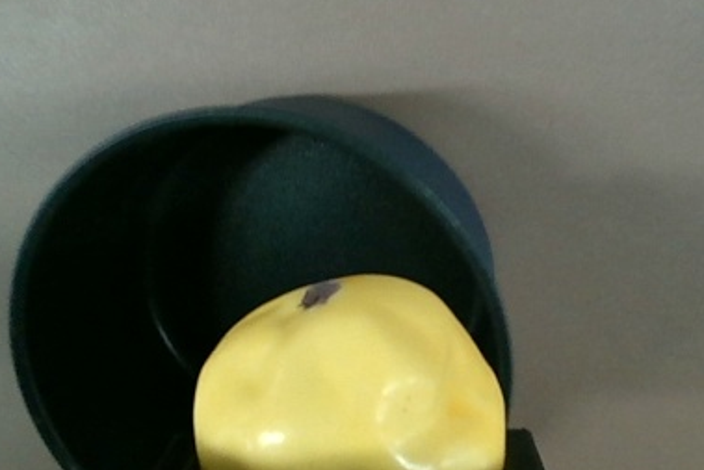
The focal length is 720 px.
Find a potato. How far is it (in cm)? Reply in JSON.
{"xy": [353, 467], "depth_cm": 12.9}
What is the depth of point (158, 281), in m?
0.323
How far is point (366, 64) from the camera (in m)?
0.290
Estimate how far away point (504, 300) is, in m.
0.307
